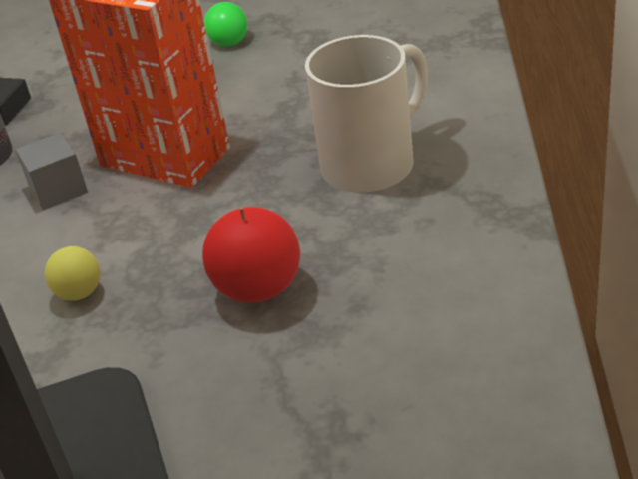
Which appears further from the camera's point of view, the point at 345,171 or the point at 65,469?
the point at 345,171

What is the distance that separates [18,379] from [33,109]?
0.529 meters

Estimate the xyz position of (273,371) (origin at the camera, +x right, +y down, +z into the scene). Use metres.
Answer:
(-0.030, 0.088, 0.709)

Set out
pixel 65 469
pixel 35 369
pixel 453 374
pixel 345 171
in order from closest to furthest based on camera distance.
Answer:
pixel 65 469, pixel 453 374, pixel 35 369, pixel 345 171

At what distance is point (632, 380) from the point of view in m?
1.399

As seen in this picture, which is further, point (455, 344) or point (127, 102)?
point (127, 102)

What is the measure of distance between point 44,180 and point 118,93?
0.311 ft

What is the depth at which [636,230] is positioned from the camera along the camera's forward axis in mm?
1295

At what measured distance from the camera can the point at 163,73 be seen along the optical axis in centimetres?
81.3

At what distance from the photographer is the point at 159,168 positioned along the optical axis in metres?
0.885

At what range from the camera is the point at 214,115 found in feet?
2.912

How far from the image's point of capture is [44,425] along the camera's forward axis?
584 mm

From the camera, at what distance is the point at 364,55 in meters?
0.853

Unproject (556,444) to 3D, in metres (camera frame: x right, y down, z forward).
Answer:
(0.142, 0.122, 0.635)

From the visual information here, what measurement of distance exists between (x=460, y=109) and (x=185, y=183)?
24.5cm

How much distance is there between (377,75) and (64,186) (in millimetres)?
273

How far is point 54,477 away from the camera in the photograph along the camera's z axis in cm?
57.1
